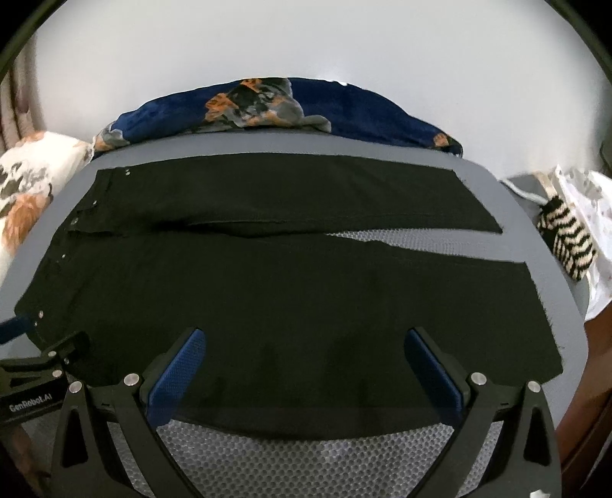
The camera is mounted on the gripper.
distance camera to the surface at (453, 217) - 32.7 cm
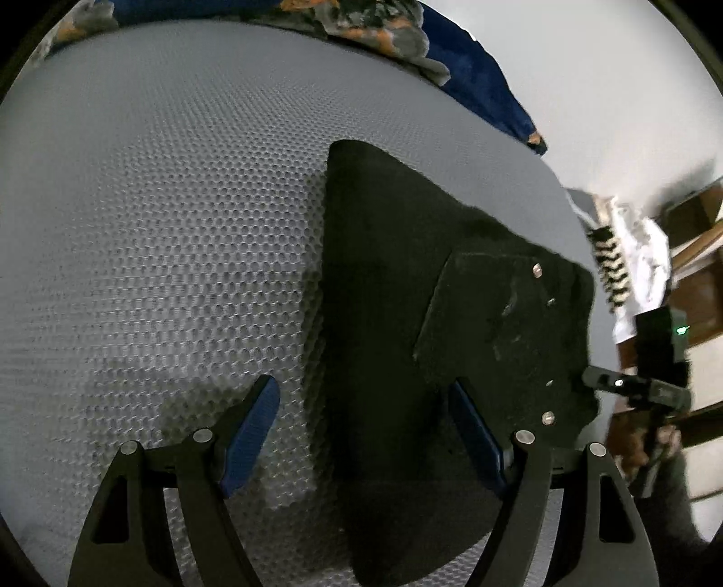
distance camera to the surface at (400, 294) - 14.0 cm
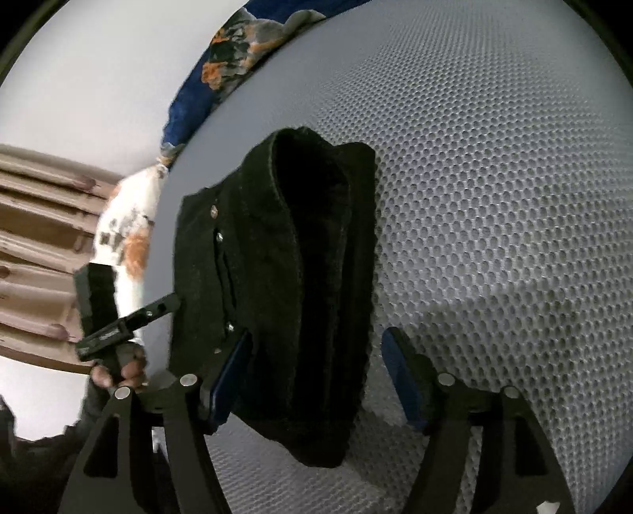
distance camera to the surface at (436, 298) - 11.0 cm
